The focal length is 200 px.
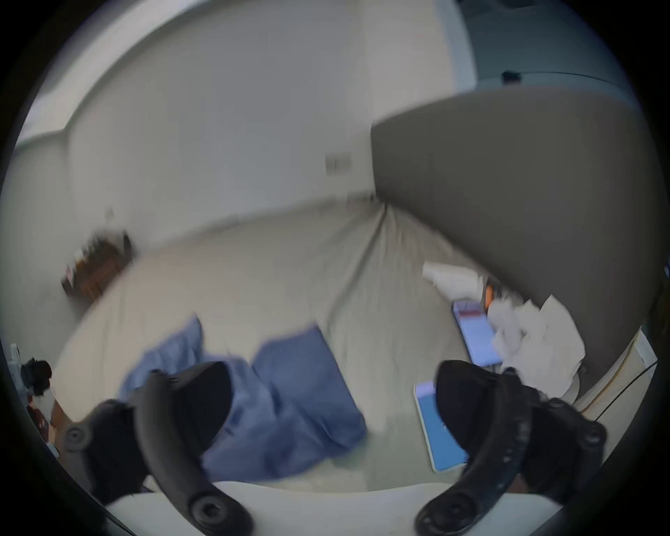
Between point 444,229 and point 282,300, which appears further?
point 444,229

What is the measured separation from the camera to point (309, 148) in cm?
116.6

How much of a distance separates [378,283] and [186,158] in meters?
1.55

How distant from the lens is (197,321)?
492 millimetres

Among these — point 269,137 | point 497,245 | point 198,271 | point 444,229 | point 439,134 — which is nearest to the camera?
point 497,245

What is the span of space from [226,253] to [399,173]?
3.113ft

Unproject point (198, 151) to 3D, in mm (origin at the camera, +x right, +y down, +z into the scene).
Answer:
(-975, -830, 1027)

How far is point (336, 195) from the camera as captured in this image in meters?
1.35

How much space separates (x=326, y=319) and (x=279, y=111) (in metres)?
1.32

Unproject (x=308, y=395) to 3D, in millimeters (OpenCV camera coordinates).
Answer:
(-46, 219, 296)

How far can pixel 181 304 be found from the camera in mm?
583

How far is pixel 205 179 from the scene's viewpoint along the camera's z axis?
1140mm

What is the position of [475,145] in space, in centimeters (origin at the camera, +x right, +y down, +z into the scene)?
(36.0, -31.5, 35.8)

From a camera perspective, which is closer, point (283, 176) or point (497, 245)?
point (497, 245)

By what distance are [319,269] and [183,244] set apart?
4.503 feet

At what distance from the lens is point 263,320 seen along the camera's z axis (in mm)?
480

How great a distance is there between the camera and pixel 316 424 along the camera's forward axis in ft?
0.82

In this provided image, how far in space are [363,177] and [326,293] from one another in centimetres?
107.3

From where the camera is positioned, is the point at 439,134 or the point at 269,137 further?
the point at 269,137

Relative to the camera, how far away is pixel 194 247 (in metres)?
1.14

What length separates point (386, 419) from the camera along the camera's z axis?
243 millimetres

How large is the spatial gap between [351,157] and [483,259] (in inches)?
43.56

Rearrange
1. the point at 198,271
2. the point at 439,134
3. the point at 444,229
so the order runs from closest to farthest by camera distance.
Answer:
the point at 439,134 → the point at 444,229 → the point at 198,271
